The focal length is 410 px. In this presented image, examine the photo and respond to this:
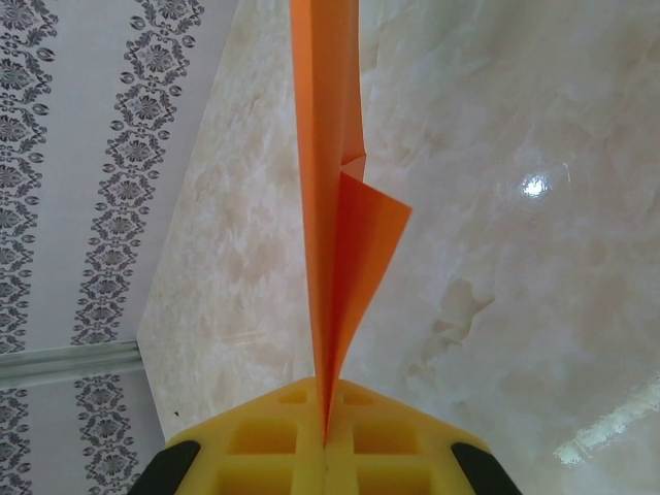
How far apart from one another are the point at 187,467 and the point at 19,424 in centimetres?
75.5

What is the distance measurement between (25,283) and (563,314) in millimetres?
621

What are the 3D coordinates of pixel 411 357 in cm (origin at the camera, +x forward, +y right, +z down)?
(26.6, 5.8, 7.0)

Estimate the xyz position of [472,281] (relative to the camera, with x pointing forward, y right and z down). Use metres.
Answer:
(0.233, 0.086, 0.017)

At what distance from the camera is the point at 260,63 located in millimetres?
418

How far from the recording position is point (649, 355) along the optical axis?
0.560 ft

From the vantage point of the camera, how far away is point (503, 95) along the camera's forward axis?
221 mm

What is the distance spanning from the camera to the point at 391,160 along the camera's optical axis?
28.2 centimetres

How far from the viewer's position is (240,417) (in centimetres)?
7.2

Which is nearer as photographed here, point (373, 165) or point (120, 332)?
point (373, 165)

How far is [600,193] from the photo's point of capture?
7.29 inches

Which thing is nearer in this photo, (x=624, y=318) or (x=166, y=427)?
(x=624, y=318)

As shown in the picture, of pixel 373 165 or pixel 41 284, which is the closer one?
pixel 373 165

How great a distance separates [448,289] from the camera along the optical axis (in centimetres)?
24.6

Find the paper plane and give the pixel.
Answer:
(336,258)

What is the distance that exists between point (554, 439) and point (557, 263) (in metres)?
0.087

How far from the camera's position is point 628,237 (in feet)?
0.580

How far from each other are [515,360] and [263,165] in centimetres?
29.1
